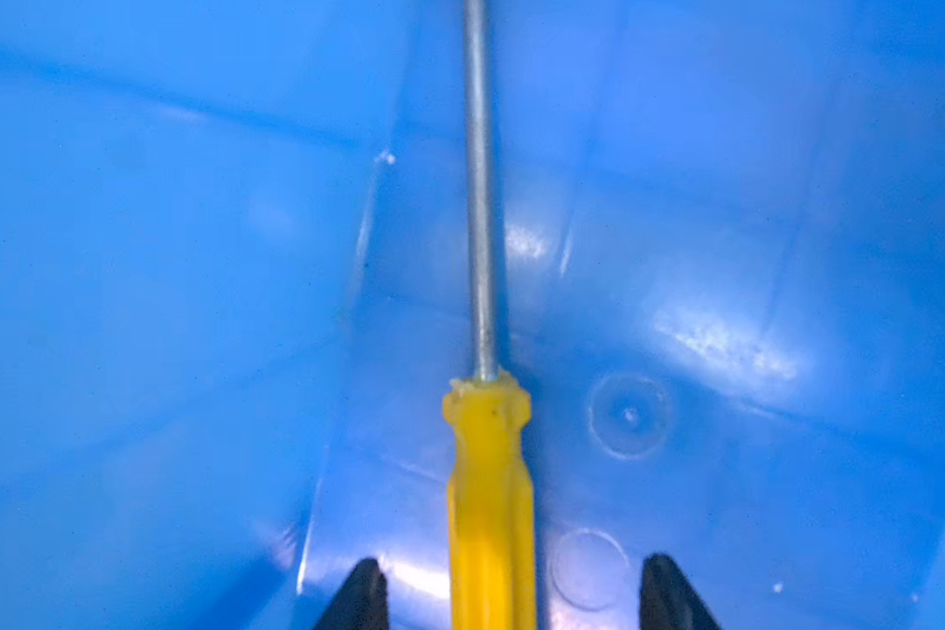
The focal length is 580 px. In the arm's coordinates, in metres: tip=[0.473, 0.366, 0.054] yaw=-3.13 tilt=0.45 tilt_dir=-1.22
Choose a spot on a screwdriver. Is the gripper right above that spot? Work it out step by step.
Screwdriver: pixel (489, 407)
Going straight down, the gripper lands at: (501, 538)
Gap right in the picture ~ -0.003 m
Gap up in the picture ~ 0.022 m
Picture right, in the arm's axes = (cos(yaw), sin(yaw)) = (cos(-3.13), sin(-3.13)) = (-1.000, -0.012)
Picture up, in the arm's axes = (-sin(yaw), cos(yaw)) = (0.012, -1.000)
Move = gap right * picture right + gap up * picture up = -0.003 * (-1.000, -0.012) + 0.022 * (0.012, -1.000) = (0.003, -0.022) m
Target = tip + move = (0.473, 0.366) + (0.003, -0.022) = (0.476, 0.344) m
Distance to move = sqrt(0.003**2 + (-0.022)**2) = 0.022 m
Lined up (within 0.02 m)? 0.022 >= 0.02, so no
